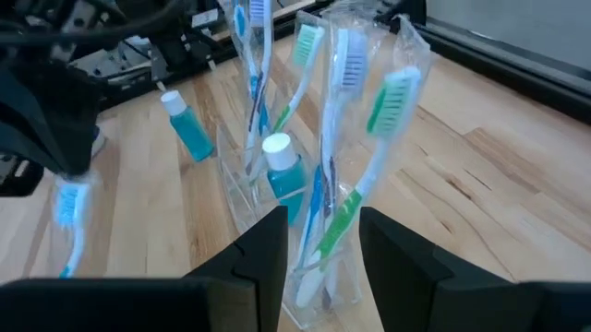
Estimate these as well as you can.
foreground pick, the point at column 584, row 165 vs the point at column 340, row 30 = point at column 340, row 30
the point at column 355, row 98/the point at column 388, row 65 closer to camera = point at column 355, row 98
more distant of the point at column 193, row 298 / the point at column 143, row 179 = point at column 143, row 179
sensor-to-point at column 186, row 162 distance (inches) = 15.8
Distance (the point at column 143, row 179, the point at column 193, row 298) (inches) = 16.1
